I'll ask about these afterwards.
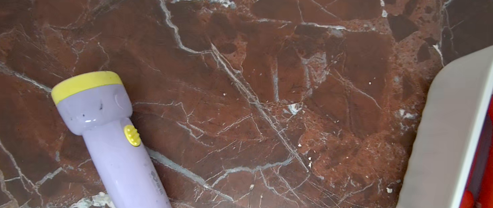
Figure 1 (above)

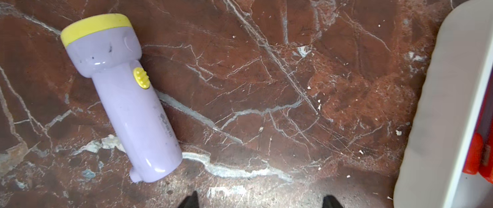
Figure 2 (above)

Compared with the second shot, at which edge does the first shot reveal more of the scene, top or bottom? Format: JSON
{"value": "top"}
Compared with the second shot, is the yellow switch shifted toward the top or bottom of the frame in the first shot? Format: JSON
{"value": "bottom"}
